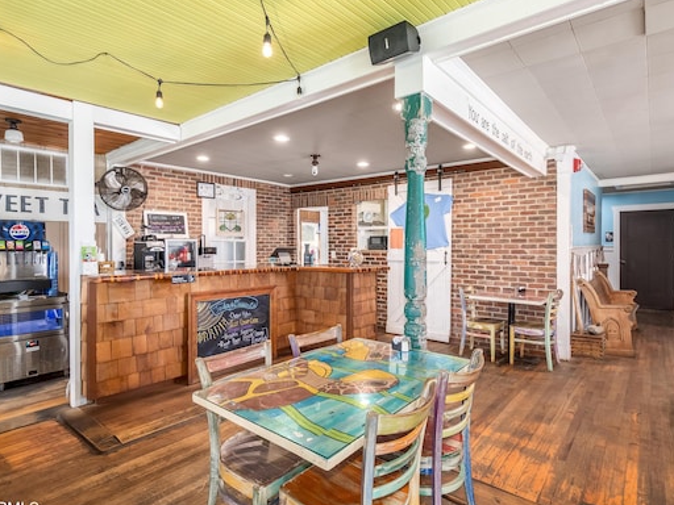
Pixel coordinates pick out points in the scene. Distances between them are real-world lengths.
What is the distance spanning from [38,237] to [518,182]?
218 inches

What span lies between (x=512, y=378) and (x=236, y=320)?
9.45ft

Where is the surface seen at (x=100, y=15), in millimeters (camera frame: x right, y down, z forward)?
(-1311, -1319, 2159)

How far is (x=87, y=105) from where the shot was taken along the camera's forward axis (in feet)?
11.3

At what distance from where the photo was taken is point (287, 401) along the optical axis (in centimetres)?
154

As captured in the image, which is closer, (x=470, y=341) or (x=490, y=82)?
(x=490, y=82)

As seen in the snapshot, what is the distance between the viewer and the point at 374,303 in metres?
4.84

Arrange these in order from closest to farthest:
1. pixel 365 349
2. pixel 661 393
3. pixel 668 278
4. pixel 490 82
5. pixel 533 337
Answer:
pixel 365 349 → pixel 490 82 → pixel 661 393 → pixel 533 337 → pixel 668 278

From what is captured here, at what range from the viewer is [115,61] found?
268 cm

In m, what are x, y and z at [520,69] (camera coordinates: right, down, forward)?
(1.24, -1.24, 2.59)

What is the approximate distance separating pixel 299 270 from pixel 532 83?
3.04m

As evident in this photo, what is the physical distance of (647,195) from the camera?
26.0ft

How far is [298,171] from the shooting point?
19.5 ft

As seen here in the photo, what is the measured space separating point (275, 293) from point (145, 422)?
72.8 inches

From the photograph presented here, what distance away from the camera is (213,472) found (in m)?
1.65

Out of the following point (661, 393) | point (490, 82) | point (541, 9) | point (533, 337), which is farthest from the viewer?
point (533, 337)

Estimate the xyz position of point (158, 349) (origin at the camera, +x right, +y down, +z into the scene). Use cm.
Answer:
(-161, 88, 351)

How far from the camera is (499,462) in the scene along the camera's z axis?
7.68 ft

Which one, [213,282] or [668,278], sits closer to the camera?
[213,282]

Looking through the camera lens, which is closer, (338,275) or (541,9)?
(541,9)

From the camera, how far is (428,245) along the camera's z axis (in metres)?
5.49

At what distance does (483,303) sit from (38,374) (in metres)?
5.14

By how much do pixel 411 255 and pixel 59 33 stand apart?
2.52 meters
